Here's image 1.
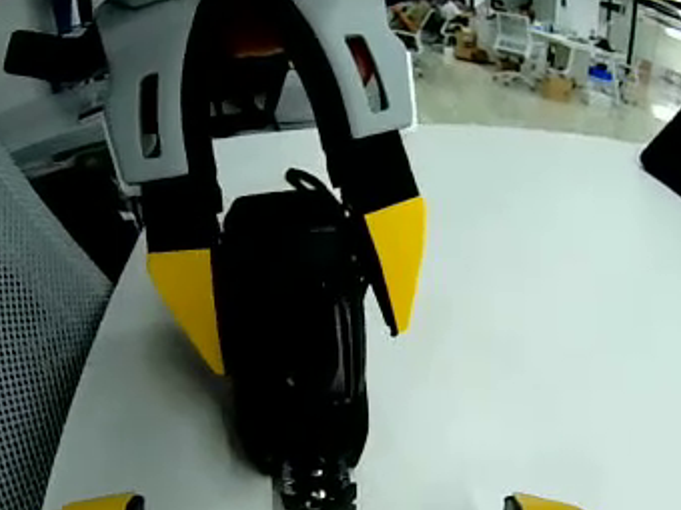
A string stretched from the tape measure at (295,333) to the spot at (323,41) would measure 0.089 meters.
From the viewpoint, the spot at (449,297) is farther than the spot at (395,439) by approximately 0.072 meters.
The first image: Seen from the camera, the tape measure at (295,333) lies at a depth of 0.122 meters.
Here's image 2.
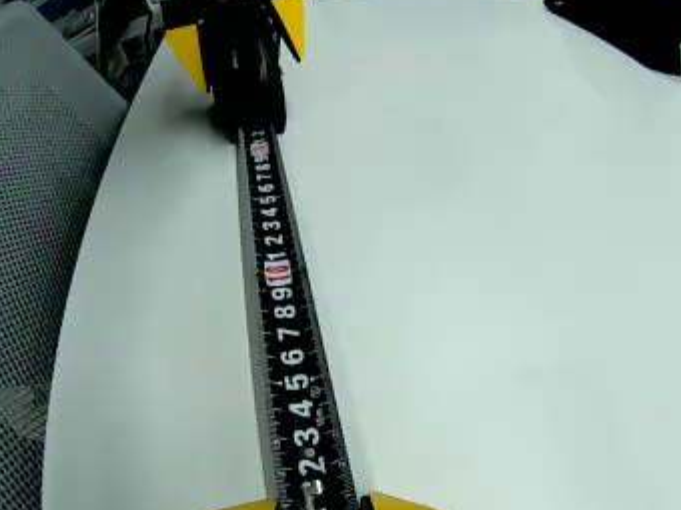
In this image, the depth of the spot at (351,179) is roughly 0.230 meters.
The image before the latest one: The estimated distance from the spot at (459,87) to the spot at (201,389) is 3.965 meters.
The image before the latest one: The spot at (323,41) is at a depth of 0.117 meters.
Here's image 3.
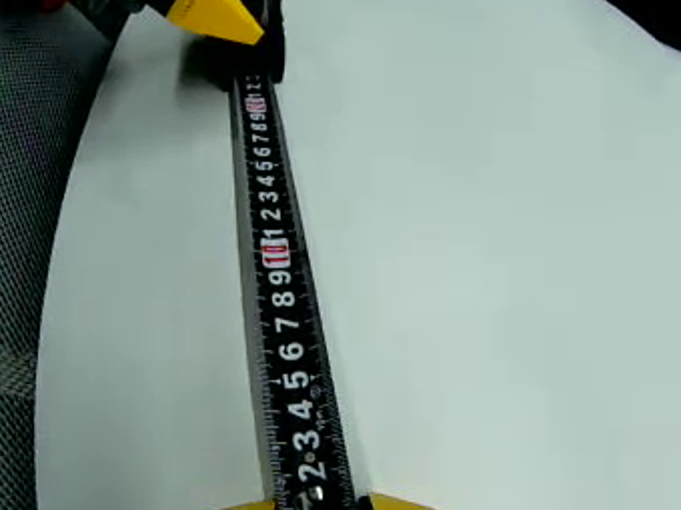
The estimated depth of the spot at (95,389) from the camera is 0.139 meters.
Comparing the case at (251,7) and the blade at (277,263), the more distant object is the case.
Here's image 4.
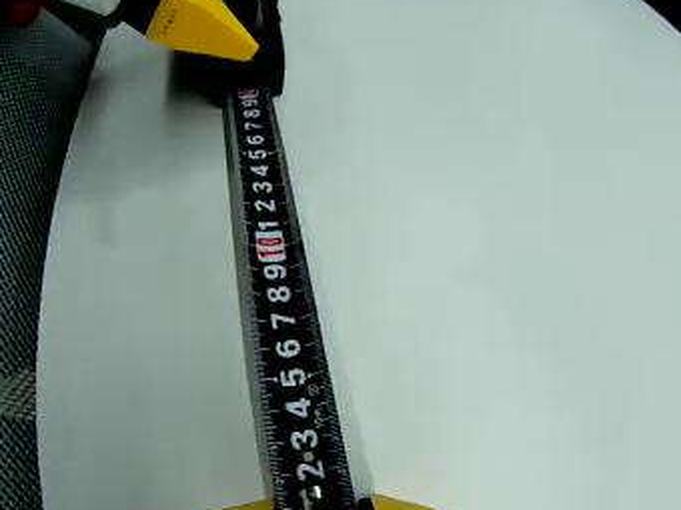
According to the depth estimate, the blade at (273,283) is 0.142 meters from the camera.
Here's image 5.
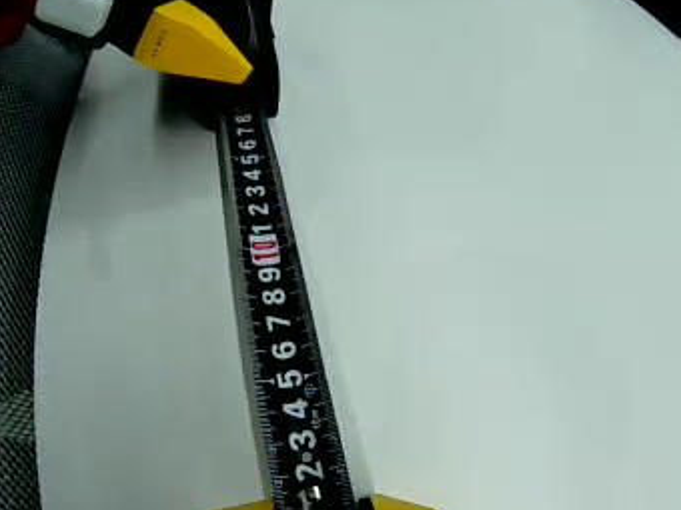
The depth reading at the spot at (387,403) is 0.138 meters.
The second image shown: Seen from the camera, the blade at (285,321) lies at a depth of 0.161 meters.
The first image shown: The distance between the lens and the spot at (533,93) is 3.642 meters.
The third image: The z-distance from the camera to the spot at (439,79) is 0.238 meters.
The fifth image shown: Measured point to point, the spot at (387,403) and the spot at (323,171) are 0.105 meters apart.
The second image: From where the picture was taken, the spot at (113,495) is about 0.123 meters away.
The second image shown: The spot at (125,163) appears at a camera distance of 0.268 meters.
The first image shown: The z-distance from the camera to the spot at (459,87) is 3.605 meters.
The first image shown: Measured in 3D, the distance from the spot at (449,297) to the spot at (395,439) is 0.096 meters.
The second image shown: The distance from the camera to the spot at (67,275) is 0.235 meters.
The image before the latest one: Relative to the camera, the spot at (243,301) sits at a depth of 0.149 meters.
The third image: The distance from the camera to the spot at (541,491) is 0.121 meters.
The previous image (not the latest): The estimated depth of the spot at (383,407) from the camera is 0.136 meters.
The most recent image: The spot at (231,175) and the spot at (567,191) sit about 0.154 meters from each other.
